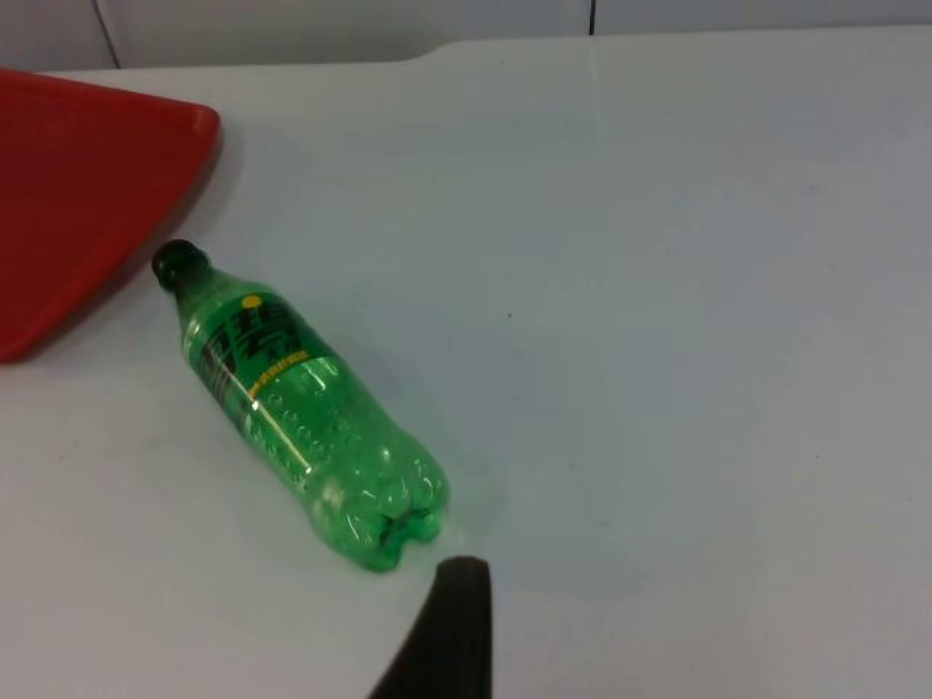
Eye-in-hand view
Operator: Quick one: is the bottle under 10 centimetres wide?
A) No
B) Yes
Robot: B
Operator: the bottle or the red tray nearer to camera
A) the red tray
B) the bottle
Robot: B
Operator: Measure how far the black cap at <176, 258> and the red tray at <98, 160> are from each other.
A) 16.9 centimetres
B) 29.1 centimetres
C) 9.8 centimetres
Robot: A
